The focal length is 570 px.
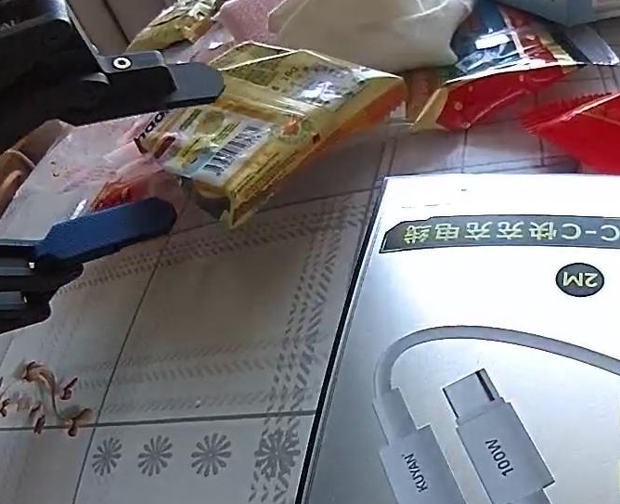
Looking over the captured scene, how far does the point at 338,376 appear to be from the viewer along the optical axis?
0.12 metres

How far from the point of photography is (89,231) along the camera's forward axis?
21.5 centimetres

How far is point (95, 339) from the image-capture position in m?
0.23

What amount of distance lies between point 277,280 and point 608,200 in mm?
117

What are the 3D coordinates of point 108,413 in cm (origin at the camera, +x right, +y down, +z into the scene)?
(-7.8, 5.4, 19.9)

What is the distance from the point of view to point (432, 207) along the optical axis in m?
0.14

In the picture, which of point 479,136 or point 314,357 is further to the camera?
point 479,136

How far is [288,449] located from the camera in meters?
0.15

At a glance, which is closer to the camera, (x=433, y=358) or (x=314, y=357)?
(x=433, y=358)

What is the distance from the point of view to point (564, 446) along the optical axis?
3.42 inches

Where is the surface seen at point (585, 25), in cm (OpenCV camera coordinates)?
(12.4, -12.1, 24.7)

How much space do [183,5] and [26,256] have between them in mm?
444

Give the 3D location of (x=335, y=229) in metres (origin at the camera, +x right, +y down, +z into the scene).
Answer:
(0.009, -0.008, 0.211)

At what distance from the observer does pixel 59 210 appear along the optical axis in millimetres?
354

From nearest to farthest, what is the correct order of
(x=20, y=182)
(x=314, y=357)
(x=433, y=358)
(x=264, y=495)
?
(x=433, y=358) < (x=264, y=495) < (x=314, y=357) < (x=20, y=182)

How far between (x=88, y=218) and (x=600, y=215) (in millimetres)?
184

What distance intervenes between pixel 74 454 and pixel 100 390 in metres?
0.03

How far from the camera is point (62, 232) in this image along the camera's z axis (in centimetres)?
21.0

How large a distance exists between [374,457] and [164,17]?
551 mm

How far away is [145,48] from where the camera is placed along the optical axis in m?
0.52

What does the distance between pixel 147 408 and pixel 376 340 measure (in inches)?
4.18

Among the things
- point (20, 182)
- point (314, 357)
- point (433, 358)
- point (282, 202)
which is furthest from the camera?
point (20, 182)
